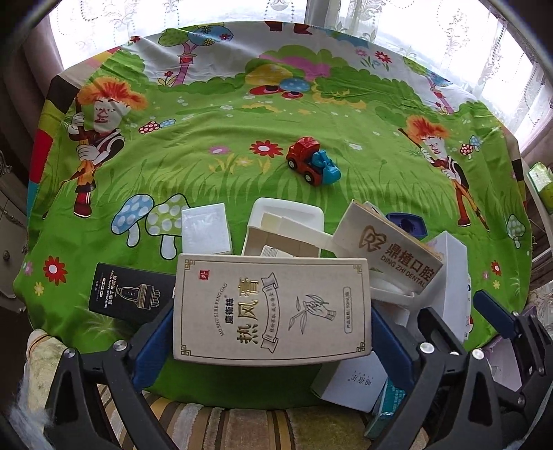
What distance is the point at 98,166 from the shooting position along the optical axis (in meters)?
0.206

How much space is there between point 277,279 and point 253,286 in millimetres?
11

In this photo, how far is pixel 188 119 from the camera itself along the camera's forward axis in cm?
26.9

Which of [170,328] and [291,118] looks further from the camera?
[291,118]

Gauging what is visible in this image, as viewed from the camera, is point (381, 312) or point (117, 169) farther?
point (117, 169)

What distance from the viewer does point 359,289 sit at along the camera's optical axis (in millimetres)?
96

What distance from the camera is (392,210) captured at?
21.9cm

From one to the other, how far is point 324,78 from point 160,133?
0.324 metres

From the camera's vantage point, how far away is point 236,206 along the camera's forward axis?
205mm

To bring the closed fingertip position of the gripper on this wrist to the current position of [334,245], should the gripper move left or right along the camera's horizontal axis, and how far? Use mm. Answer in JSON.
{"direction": "right", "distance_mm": 45}

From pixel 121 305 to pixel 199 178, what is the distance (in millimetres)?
153

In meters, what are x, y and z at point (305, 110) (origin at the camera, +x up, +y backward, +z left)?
(0.211, -0.302, -0.053)

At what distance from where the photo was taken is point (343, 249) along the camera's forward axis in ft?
0.486

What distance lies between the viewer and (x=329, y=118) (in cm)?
29.4

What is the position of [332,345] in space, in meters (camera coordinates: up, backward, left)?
(-0.048, -0.085, -0.027)

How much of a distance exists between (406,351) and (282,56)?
0.490 metres

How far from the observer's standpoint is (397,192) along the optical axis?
227mm

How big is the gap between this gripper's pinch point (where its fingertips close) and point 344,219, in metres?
0.066

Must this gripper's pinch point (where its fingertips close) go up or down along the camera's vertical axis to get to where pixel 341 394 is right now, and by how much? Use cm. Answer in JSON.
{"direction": "down", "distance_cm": 6.6}

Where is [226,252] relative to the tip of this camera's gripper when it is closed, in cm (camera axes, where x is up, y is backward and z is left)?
(2.6, -0.7, 3.0)

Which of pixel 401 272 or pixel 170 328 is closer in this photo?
pixel 170 328

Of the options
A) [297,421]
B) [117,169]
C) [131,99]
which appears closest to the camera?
[297,421]

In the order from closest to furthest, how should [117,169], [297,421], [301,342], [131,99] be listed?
[301,342] < [297,421] < [117,169] < [131,99]

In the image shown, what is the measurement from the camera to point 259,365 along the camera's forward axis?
80mm

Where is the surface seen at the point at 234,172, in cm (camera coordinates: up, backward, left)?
(7.4, -22.5, 4.3)

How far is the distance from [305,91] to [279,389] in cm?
43.9

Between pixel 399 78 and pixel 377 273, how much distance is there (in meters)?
0.492
